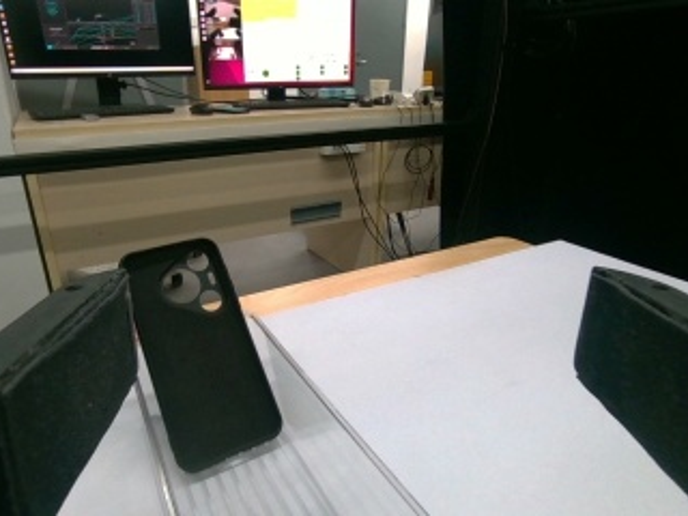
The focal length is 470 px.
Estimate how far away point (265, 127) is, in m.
1.52
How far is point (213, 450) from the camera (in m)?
0.32
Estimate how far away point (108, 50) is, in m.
1.59
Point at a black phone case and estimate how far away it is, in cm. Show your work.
Location: (213, 390)
Edge pixels: (163, 245), (233, 453)
Size in the image = √((233 - 163)² + (453 - 245)²) = 219 px
Physical size ≈ 16.4 cm
Distance from the camera = focal length · physical size / size in the image = 470 · 16.4 / 219 = 35.2 cm
